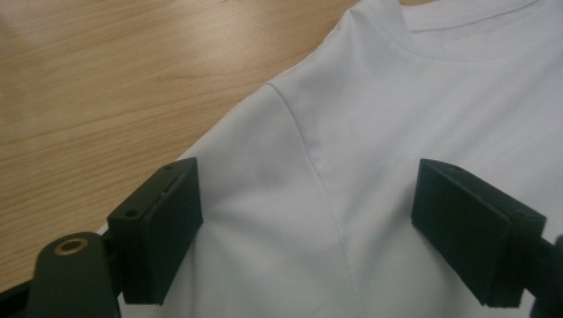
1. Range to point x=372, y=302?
9.0 centimetres from the camera.
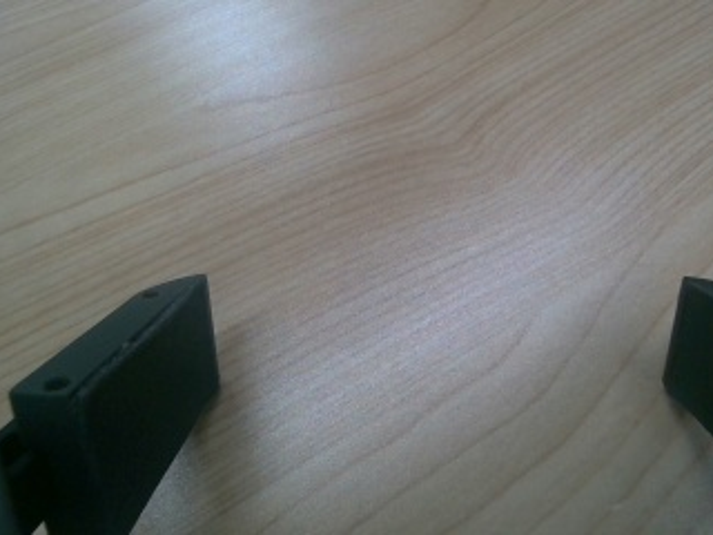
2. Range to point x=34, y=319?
10.9 centimetres from the camera.
